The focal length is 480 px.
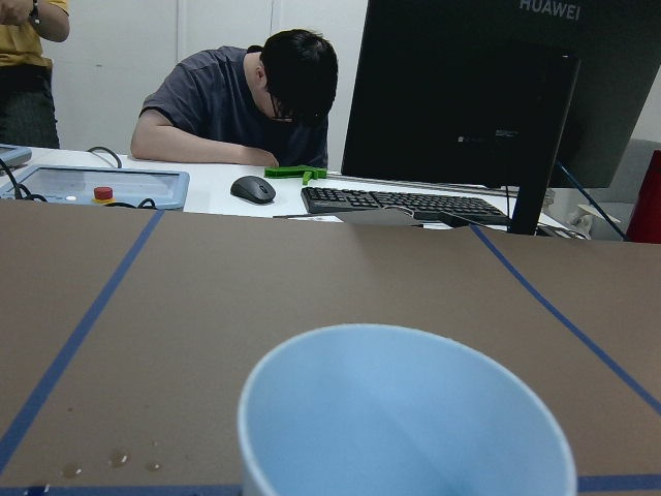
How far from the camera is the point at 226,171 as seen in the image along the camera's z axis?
1.154 meters

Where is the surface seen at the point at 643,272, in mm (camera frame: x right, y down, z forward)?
(368, 31, 557)

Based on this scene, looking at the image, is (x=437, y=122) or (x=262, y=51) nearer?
(x=437, y=122)

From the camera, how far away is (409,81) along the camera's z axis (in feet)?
2.158

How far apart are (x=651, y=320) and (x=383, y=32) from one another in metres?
0.454

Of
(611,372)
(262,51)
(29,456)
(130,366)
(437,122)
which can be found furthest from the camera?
(262,51)

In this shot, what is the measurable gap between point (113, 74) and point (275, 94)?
1.312 meters

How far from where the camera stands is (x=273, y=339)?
35.1cm

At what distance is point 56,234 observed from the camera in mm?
477

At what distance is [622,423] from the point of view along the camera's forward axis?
0.307 meters

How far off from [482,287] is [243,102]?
962 millimetres

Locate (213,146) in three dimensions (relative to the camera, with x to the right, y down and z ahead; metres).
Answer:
(-0.293, -0.250, 1.189)

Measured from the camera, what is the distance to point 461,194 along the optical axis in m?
1.171

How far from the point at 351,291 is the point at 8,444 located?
273 mm

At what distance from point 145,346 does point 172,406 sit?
0.215 feet

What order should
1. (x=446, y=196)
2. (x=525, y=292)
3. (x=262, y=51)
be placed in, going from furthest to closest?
(x=262, y=51), (x=446, y=196), (x=525, y=292)

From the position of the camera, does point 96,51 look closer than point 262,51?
No

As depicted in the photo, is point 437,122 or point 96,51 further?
point 96,51

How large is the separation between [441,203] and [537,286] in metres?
0.569

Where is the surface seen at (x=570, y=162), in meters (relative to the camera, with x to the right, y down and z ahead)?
(0.398, -0.139, 0.789)

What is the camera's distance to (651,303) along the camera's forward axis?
48.2 cm

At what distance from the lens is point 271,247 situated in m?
0.506

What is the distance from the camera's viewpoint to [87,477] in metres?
0.227
